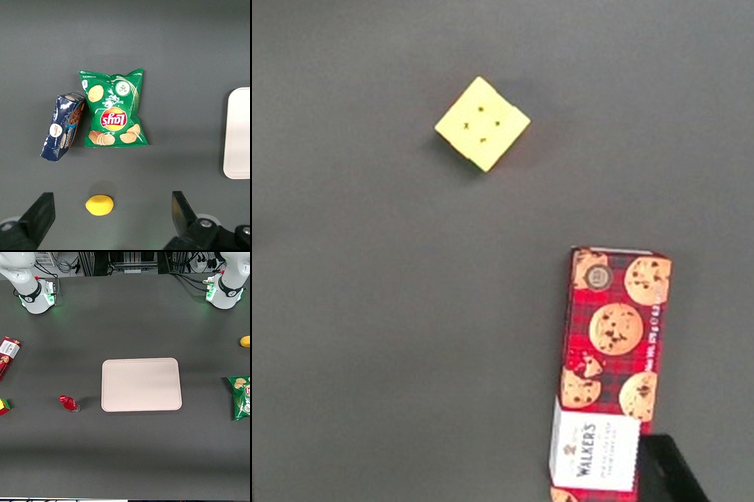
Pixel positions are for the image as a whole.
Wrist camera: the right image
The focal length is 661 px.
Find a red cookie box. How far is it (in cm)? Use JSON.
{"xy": [610, 379], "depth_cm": 59.6}
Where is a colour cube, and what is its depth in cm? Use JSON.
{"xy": [483, 124], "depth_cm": 54.5}
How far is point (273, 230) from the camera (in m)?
0.606
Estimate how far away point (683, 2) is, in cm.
59.0
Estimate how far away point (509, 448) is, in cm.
64.2
